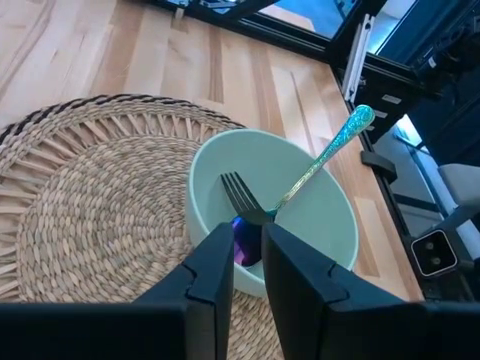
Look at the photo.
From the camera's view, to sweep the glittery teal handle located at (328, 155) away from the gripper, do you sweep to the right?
yes
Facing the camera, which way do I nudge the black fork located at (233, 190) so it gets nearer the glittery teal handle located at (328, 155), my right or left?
left
